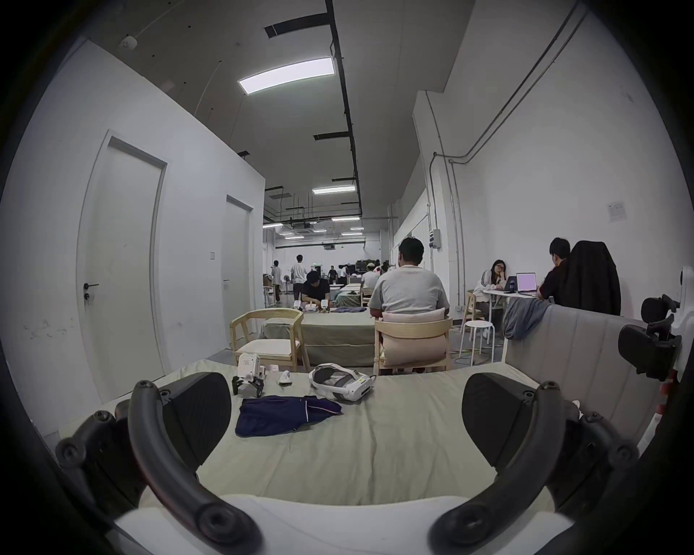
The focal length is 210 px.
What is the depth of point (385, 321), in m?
1.290
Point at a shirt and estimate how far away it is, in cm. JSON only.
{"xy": [408, 289], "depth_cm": 130.7}
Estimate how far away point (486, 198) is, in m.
2.881
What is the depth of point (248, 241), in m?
3.409
